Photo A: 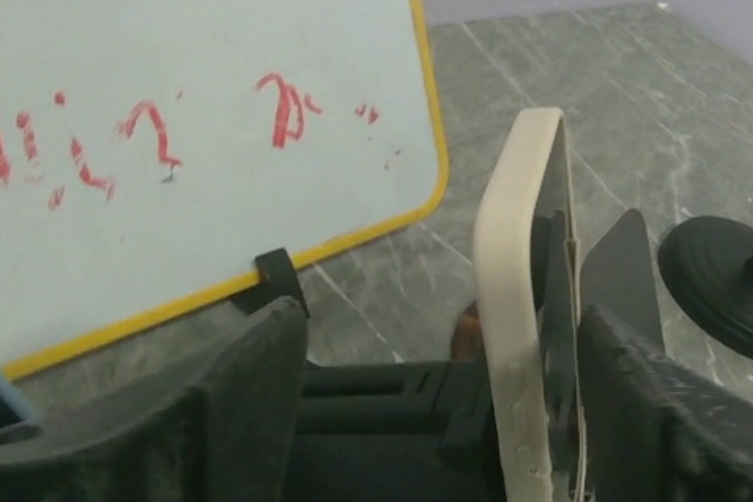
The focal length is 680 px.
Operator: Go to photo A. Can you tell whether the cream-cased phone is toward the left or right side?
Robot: Right
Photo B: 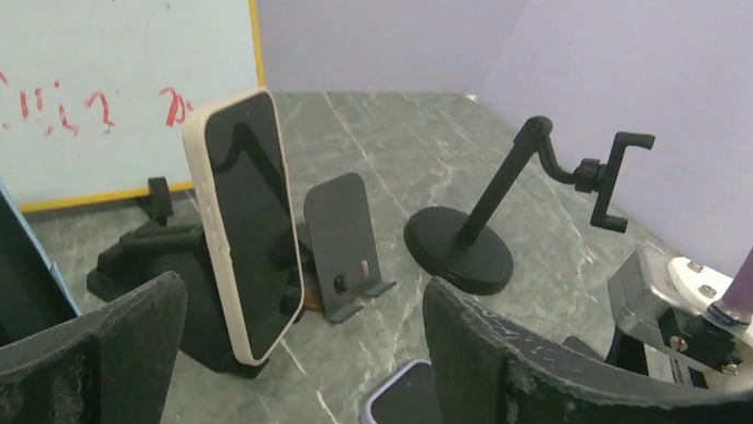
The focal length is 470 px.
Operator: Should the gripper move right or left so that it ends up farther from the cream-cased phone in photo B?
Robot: Right
